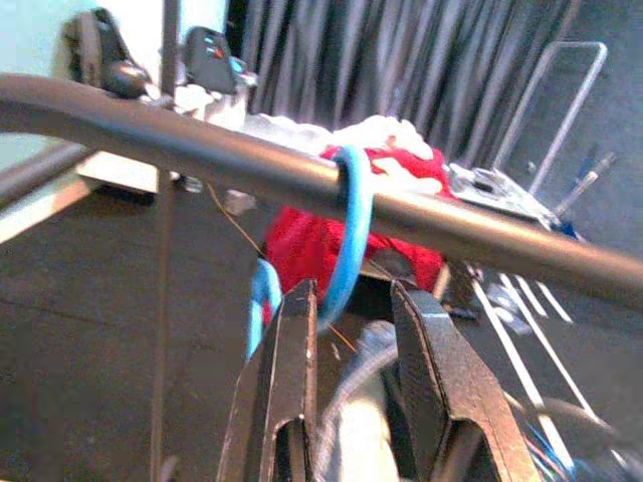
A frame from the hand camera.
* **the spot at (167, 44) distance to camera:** 17.0 inches
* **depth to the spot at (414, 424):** 3.1 inches
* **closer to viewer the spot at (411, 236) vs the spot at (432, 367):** the spot at (432, 367)
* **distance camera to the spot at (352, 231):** 4.5 inches
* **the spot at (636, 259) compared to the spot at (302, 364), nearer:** the spot at (302, 364)
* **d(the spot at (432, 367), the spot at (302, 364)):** 1.0 inches
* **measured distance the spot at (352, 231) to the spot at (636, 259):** 4.0 inches
